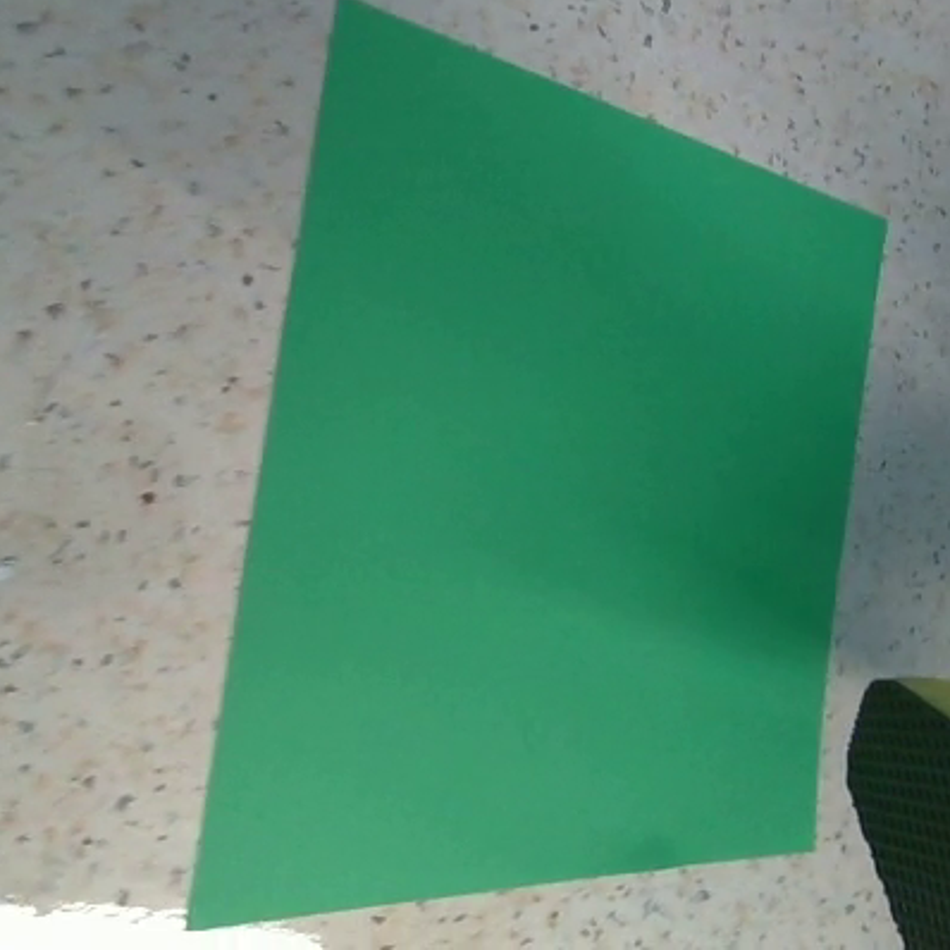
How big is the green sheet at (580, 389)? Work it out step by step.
True span ≈ 18.9 cm
Edge pixels: (499, 885), (626, 113)
Apparent span = √((626 - 499)² + (885 - 113)²) = 782 px
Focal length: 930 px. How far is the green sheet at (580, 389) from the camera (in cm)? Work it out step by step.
Distance = focal length × true span / apparent span = 930 × 18.9 / 782 = 22.5 cm
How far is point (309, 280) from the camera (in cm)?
18.9
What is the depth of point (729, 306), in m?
0.250
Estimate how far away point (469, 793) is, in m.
0.213
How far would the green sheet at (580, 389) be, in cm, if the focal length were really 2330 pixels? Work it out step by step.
Distance = focal length × true span / apparent span = 2330 × 18.9 / 782 = 56.3 cm
